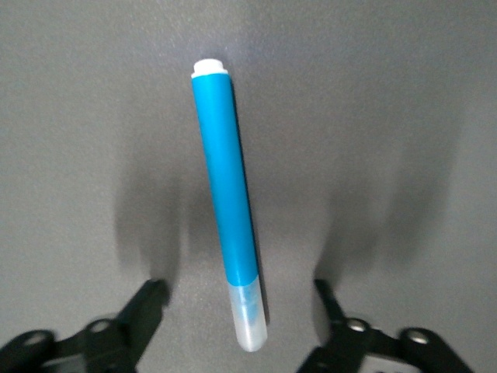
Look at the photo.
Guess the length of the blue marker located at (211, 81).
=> 13.3 centimeters
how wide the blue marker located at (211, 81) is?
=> 1.4 centimeters
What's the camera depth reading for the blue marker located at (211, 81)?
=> 11.3 centimeters
